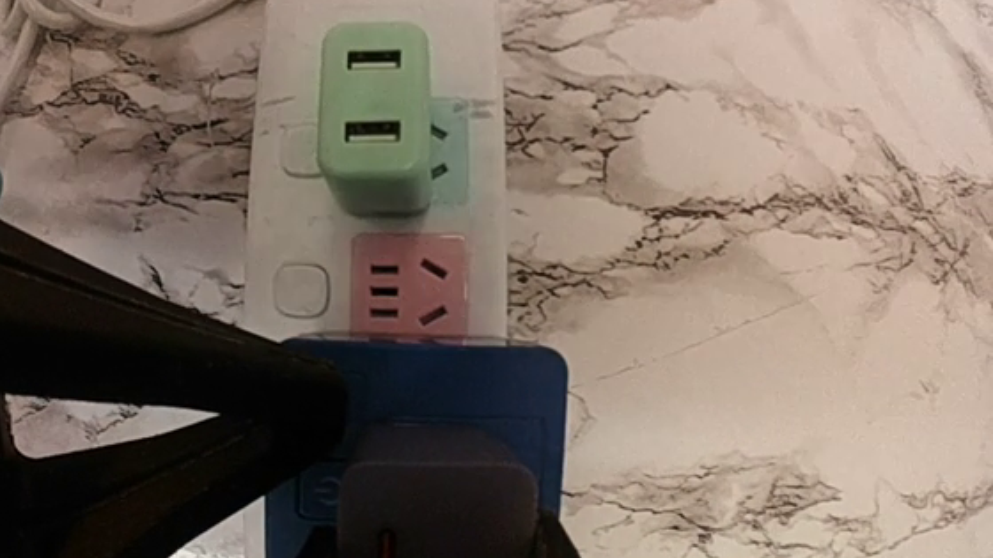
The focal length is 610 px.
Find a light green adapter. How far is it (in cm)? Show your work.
Location: (376, 62)
Opposite edges: (320, 119), (430, 119)
Span in the image = 430 - 320 = 110 px
Actual span ≈ 2.5 cm
Distance = focal length × actual span / span in the image = 610 × 2.5 / 110 = 13.9 cm
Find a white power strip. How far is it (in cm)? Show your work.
Location: (302, 236)
Opposite edges: (252, 162), (504, 162)
Span in the image = 504 - 252 = 252 px
Actual span ≈ 7.6 cm
Distance = focal length × actual span / span in the image = 610 × 7.6 / 252 = 18.4 cm
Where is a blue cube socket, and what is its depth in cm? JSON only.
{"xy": [502, 390], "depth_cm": 11.5}
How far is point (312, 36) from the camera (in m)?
0.187
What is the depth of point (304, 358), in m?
0.100
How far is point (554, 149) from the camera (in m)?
0.214
